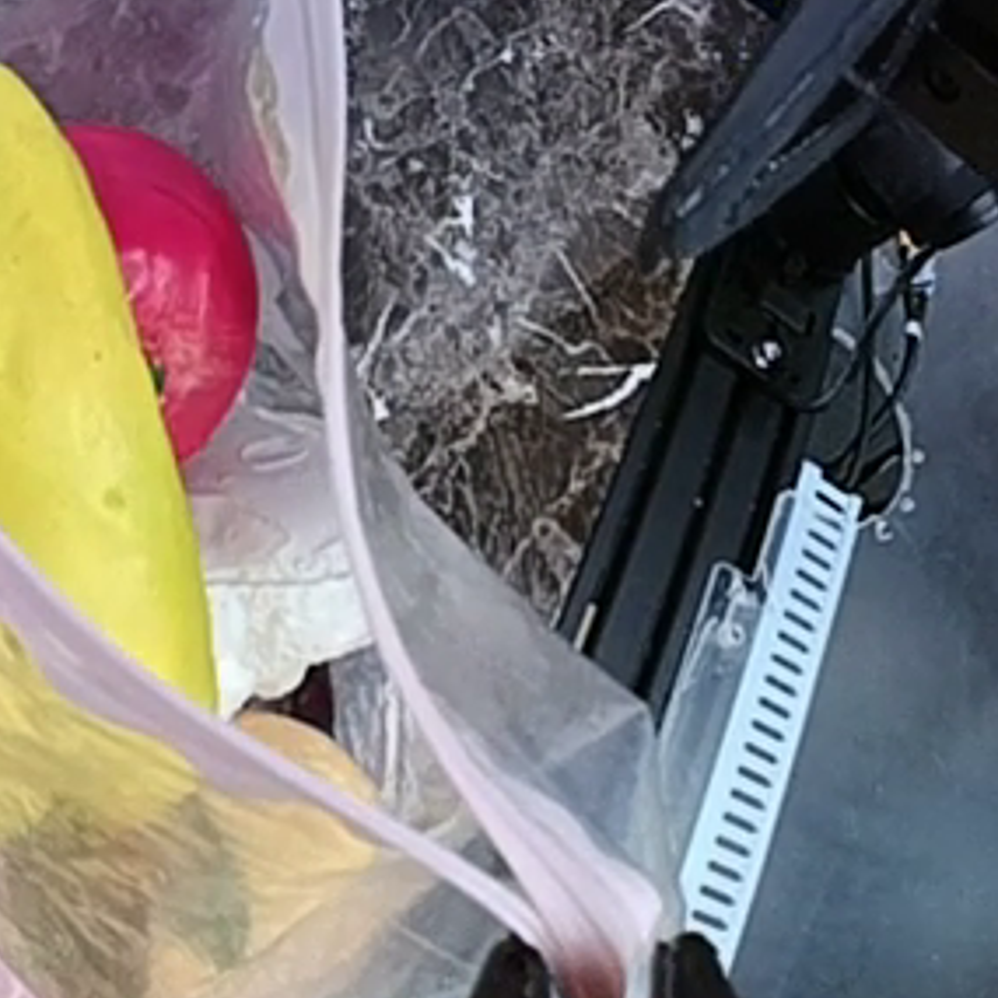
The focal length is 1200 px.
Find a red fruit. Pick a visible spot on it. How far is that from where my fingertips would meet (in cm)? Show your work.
Where the fingertips would meet: pixel (604, 985), depth ~ 9.2 cm
Red fruit: pixel (180, 246), depth ~ 22.0 cm
Forward = object depth - fingertip depth = 22.0 - 9.2 = 12.8 cm
Right of the fingertips ~ -7.8 cm
Down from the fingertips ~ -7.3 cm
Total distance = sqrt(forward**2 + right**2 + down**2) = sqrt(12.8**2 + (-7.8)**2 + (-7.3)**2) = 16.7 cm
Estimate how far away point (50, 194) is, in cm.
18.4
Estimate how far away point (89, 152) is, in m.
0.215
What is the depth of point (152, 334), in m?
0.217
